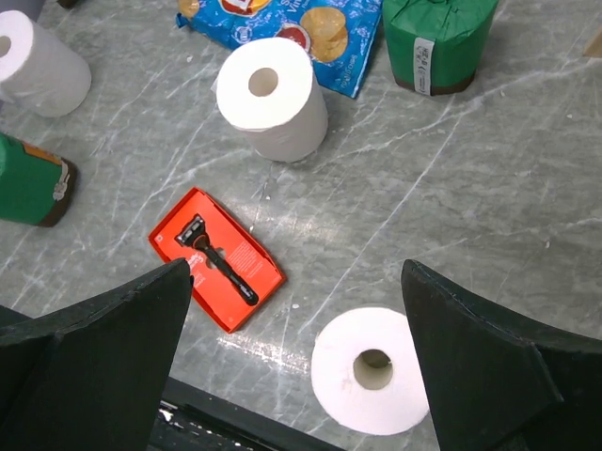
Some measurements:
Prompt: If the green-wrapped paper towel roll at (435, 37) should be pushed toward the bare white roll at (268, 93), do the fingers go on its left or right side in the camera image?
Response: right

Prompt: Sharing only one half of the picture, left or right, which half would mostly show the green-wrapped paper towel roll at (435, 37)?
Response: right

